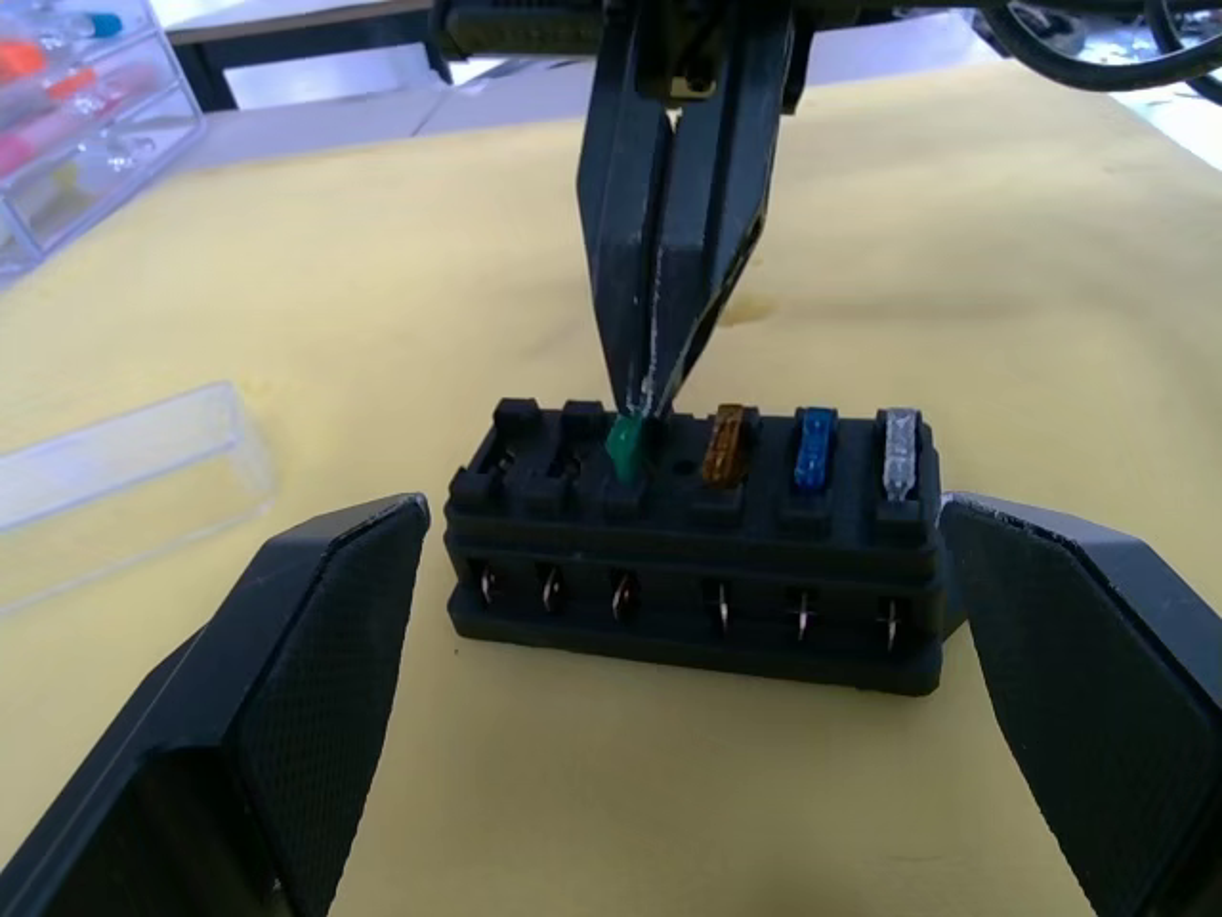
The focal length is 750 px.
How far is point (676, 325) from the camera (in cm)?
12.0
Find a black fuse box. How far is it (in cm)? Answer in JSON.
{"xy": [757, 577], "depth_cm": 12.9}
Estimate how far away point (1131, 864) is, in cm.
6.3
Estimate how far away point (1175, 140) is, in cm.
29.6
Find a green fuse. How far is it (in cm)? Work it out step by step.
Pixel: (631, 425)
Edges: (621, 482), (626, 415)
Size in pixels = √((626 - 621)² + (482 - 415)²) = 67 px
True size ≈ 1.2 cm
Depth = focal length × true size / size in pixels = 750 × 1.2 / 67 = 13.4 cm
